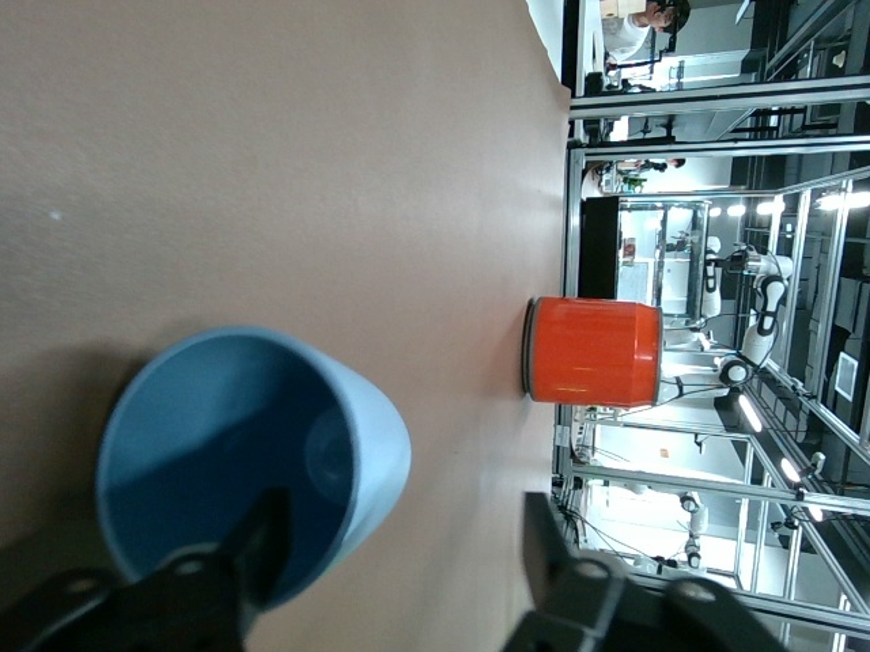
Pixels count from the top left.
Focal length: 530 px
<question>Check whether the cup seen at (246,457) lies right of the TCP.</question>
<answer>no</answer>
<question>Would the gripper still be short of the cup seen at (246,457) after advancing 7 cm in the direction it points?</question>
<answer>no</answer>
